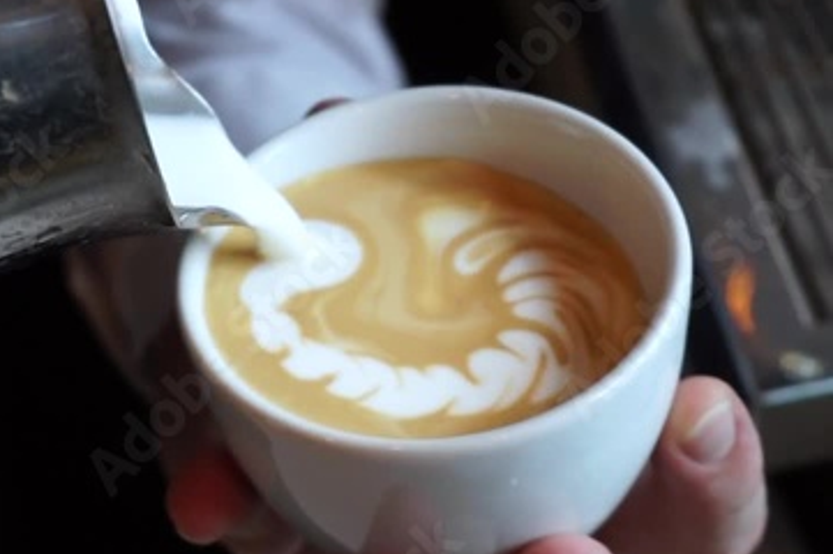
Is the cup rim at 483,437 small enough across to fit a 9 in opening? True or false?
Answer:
True
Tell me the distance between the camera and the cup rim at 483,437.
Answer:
Estimated at 16.7 in.
